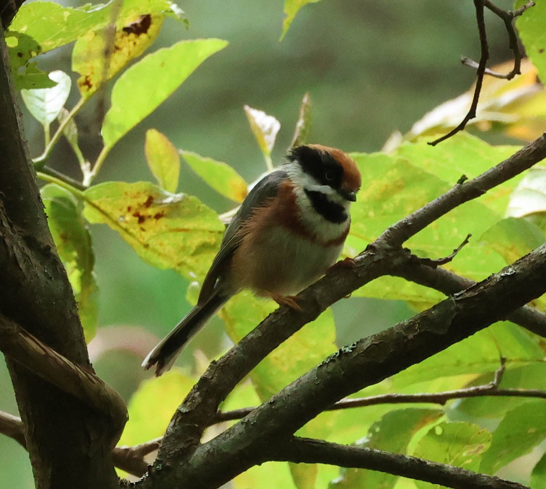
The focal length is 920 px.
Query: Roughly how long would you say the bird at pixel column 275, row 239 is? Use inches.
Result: 4.1 inches
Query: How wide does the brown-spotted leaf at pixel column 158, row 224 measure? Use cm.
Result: 2.3 centimetres
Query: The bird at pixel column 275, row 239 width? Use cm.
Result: 3.8 centimetres
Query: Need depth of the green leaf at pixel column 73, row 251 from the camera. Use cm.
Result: 29.7 centimetres
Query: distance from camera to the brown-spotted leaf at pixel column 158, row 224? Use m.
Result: 0.291 metres
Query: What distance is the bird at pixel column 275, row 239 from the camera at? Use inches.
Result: 12.8 inches
